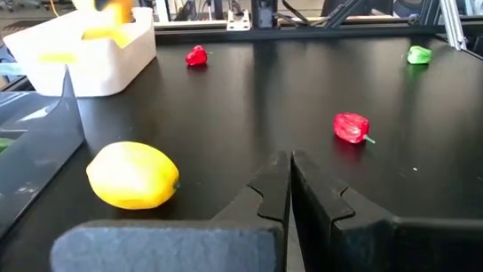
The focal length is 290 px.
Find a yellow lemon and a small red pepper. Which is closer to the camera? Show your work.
Yellow lemon: pixel (132, 172), depth ≈ 20.7 cm
Small red pepper: pixel (351, 124), depth ≈ 29.2 cm
Compare the depths: 20.7 < 29.2
Closer to the camera: yellow lemon
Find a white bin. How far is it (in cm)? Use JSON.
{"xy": [106, 66], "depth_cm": 37.8}
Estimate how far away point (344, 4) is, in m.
0.591
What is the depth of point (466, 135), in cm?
30.6
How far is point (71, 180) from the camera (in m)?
0.256
